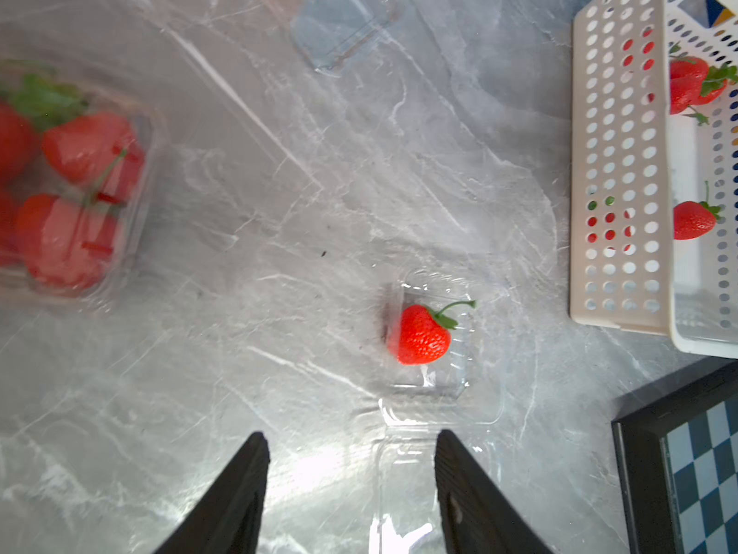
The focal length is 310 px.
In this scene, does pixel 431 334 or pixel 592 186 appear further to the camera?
pixel 592 186

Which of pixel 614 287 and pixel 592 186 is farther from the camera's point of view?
pixel 592 186

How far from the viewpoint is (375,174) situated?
24.0 cm

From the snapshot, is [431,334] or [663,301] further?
[663,301]

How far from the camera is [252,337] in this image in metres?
0.199

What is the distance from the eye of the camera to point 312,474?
209mm

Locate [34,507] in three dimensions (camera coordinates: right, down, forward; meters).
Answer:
(-0.173, 0.111, 0.153)

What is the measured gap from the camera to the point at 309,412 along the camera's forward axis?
0.692ft

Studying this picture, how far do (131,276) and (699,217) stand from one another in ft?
1.718

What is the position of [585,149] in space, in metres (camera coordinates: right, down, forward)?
(0.213, -0.118, 0.314)

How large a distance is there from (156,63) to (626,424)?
19.35 inches

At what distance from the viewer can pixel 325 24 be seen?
0.231 metres

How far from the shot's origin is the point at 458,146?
0.899 ft

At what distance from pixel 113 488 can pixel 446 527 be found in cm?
18.7

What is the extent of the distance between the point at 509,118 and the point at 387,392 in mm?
263

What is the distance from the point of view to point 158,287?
180 mm

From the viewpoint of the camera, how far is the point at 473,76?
0.285 metres
